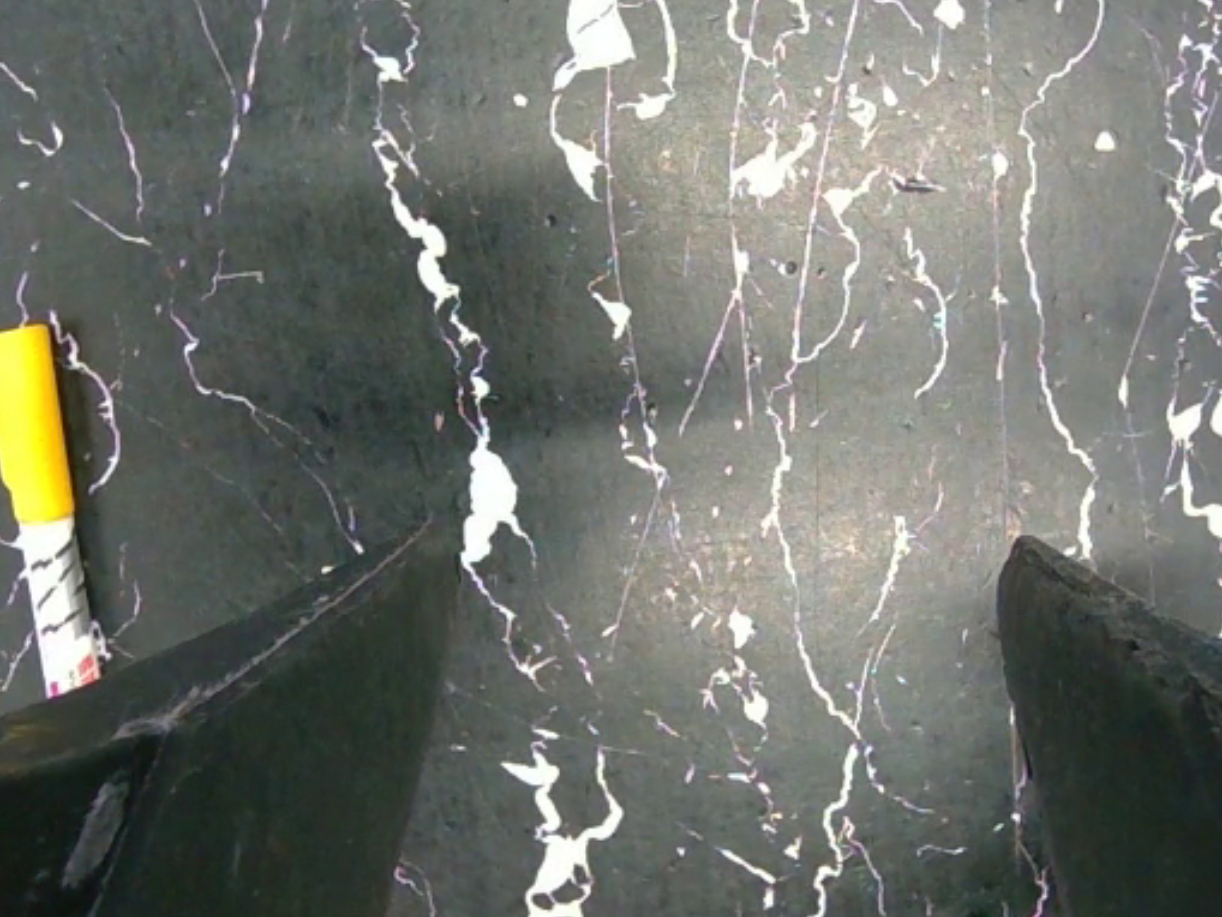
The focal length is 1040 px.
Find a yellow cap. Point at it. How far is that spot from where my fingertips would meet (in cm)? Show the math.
Where the fingertips would meet: pixel (721, 556), depth ≈ 14.9 cm
Yellow cap: pixel (15, 349), depth ≈ 21.2 cm
Ahead = object depth - fingertip depth = 21.2 - 14.9 = 6.3 cm
Right of the fingertips ≈ -14.6 cm
Down from the fingertips ≈ -3.4 cm
Total distance = √(ahead² + right² + down²) = √(6.3² + (-14.6)² + (-3.4)²) = 16.3 cm
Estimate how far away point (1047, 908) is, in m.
0.28
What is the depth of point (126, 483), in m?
0.23
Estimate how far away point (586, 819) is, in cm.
26.0
